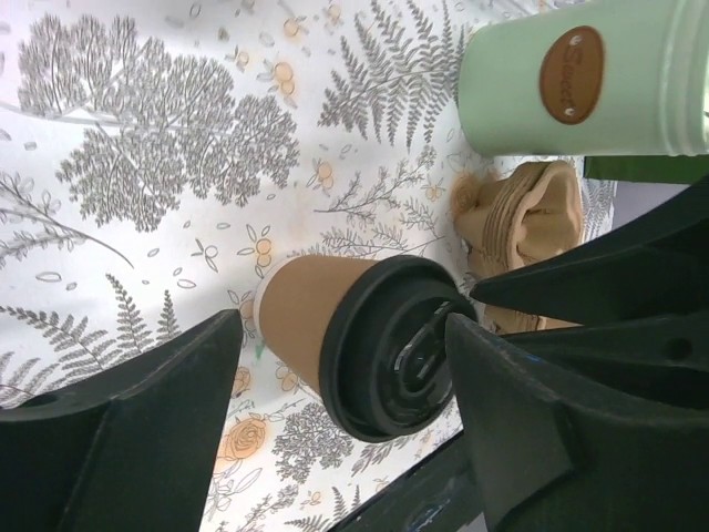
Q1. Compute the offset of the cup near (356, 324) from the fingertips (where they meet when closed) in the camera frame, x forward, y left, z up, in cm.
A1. (2.6, -0.6, -0.4)

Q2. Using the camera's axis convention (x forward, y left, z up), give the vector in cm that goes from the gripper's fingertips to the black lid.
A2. (2.9, -1.7, -2.6)

